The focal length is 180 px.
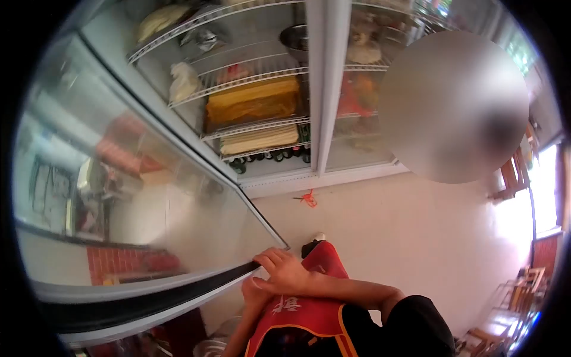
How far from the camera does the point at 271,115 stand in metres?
0.74

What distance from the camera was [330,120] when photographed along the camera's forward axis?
0.64m

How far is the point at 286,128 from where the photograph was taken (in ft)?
3.00

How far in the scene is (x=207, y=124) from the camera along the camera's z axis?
0.77 metres

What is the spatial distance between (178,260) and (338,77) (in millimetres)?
1897

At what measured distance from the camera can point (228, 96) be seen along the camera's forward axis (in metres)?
0.78

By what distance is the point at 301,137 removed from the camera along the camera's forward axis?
3.371ft

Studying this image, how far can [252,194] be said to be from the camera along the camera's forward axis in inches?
51.32

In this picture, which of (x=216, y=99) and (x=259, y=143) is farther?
(x=259, y=143)

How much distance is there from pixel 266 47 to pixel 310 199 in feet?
3.85

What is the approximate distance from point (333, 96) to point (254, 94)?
41.5cm

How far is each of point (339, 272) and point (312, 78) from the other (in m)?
0.64

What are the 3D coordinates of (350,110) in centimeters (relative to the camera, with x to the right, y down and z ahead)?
(25.7, -31.9, 71.5)

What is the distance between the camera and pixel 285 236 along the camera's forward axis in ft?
5.23

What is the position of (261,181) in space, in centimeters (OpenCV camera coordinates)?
(-21.1, -1.9, 128.3)

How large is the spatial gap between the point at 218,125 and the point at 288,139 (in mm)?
362

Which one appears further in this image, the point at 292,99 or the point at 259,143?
the point at 259,143

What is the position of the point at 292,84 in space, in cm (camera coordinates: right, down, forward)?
(0.5, -46.9, 76.6)

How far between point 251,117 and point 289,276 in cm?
66.2

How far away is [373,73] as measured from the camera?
2.211 feet
